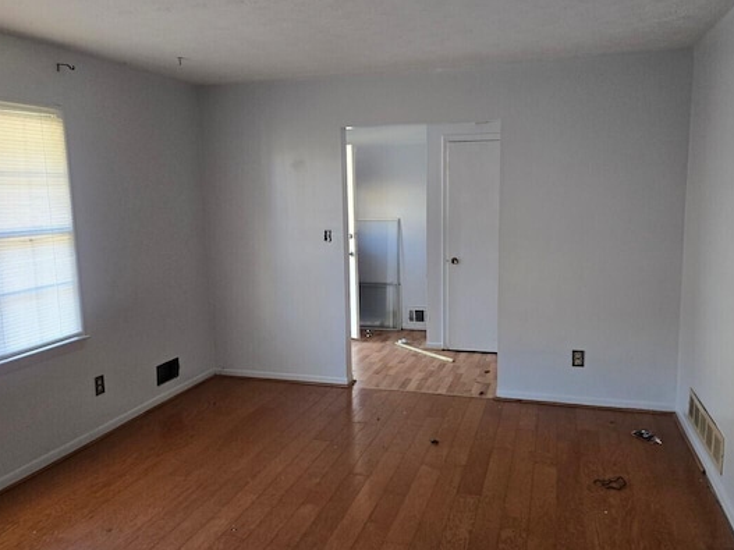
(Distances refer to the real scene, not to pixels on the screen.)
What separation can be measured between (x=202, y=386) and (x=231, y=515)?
6.41ft

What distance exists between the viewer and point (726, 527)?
98.2 inches

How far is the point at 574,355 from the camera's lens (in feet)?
12.8

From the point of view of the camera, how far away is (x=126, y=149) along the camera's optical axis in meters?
3.78

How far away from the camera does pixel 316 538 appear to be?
254cm

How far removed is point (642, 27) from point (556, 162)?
996 millimetres

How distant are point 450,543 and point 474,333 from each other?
3104 mm

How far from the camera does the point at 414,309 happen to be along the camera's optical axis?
21.0 ft

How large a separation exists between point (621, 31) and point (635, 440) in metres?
2.25

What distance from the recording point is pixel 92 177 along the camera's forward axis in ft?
11.5

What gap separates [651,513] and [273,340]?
2888 mm

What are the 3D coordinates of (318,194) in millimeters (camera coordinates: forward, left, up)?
(4333, 353, 589)

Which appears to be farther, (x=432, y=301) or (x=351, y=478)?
(x=432, y=301)

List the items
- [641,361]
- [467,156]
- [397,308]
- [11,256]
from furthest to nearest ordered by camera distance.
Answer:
[397,308]
[467,156]
[641,361]
[11,256]

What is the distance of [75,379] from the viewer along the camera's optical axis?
3441 mm

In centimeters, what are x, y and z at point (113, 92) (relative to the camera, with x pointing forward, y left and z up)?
(367, 155, 111)

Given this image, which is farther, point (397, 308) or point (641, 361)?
point (397, 308)

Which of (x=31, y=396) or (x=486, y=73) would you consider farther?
(x=486, y=73)

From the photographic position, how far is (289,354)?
15.1 feet

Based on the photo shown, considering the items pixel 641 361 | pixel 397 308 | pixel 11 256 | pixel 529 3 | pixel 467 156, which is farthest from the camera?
pixel 397 308

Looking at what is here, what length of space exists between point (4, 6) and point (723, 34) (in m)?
3.21

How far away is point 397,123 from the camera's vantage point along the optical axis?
4.10 m

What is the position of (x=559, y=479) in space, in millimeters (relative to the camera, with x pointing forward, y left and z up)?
(2973, -975, -1038)
